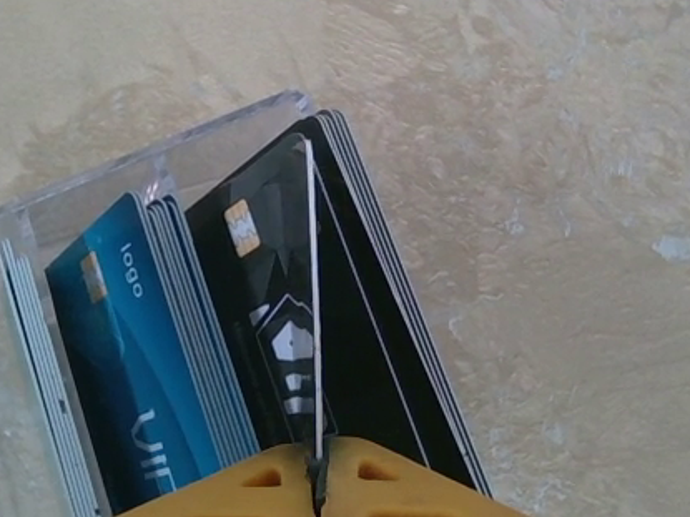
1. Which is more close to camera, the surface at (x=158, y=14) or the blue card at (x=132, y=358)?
The blue card at (x=132, y=358) is closer.
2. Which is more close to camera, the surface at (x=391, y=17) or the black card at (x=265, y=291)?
The black card at (x=265, y=291) is closer.
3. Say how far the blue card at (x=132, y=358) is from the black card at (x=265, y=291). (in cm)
Roughly 4 cm.
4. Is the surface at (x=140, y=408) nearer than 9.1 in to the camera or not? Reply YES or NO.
YES.
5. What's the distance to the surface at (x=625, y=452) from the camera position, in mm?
About 194 mm.
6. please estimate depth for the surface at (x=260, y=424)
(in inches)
It's 5 in away.
